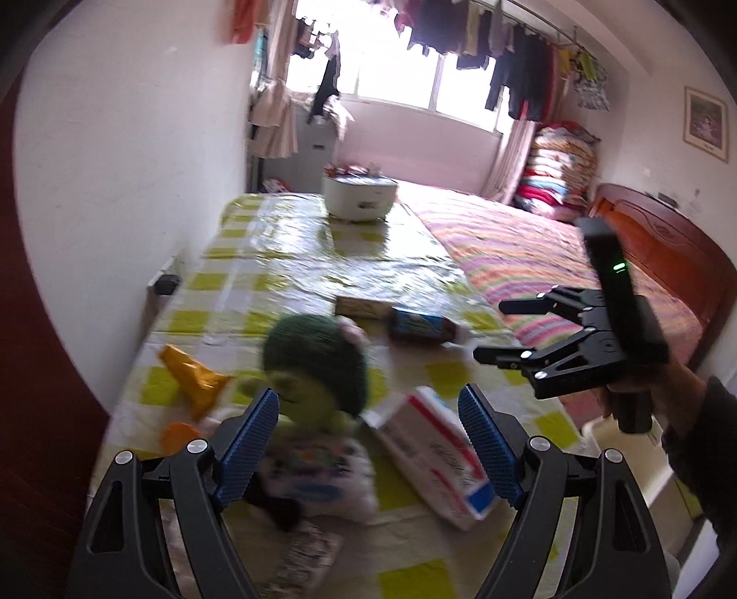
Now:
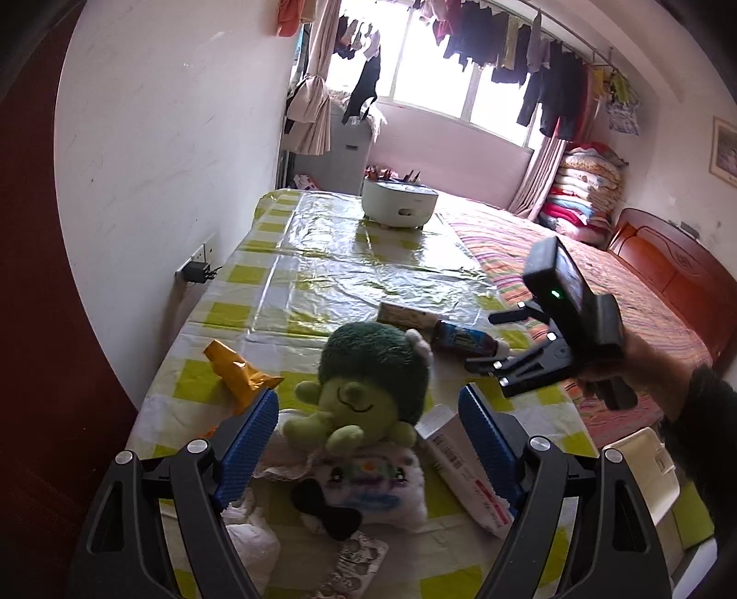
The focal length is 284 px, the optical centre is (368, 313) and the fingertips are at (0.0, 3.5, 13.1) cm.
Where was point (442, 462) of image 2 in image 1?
[394, 452]
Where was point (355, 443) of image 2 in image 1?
[284, 433]
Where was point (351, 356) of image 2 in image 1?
[279, 347]
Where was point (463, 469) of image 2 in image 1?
[417, 459]
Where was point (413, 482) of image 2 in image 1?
[356, 472]
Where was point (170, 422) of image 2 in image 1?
[137, 426]
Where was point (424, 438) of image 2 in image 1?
[375, 428]
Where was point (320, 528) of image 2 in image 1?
[268, 520]
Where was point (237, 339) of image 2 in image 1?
[197, 343]
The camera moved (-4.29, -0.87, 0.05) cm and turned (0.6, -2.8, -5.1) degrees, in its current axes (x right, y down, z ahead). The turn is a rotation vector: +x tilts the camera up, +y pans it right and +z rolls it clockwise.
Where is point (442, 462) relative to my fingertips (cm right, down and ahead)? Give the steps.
Match in image 1: (394, 452)
Lens distortion: too large to triangulate
Depth ≈ 21.8 cm
Right of the camera ≈ 6.5 cm
Down from the camera ≈ 13.1 cm
Offset = (right, down, depth) - fingertips = (6.5, 13.1, 21.8) - (0.0, 3.5, 13.1) = (6.5, 9.6, 8.7) cm
Between the fingers? no
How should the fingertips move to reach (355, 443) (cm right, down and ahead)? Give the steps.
Match in image 1: (284, 433)
Lens distortion: too large to triangulate
Depth ≈ 15.7 cm
Right of the camera ≈ -0.8 cm
Down from the camera ≈ 7.8 cm
Offset = (right, down, depth) - fingertips = (-0.8, 7.8, 15.7) - (0.0, 3.5, 13.1) = (-0.8, 4.3, 2.6) cm
Between the fingers? no
